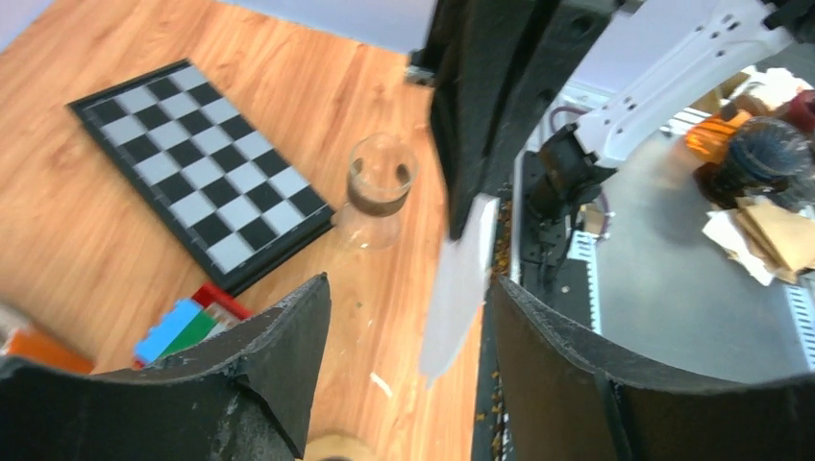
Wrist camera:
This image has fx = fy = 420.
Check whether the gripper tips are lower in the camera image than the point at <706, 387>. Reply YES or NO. NO
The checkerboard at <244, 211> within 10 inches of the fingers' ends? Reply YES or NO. NO
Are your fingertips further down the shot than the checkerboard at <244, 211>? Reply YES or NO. YES
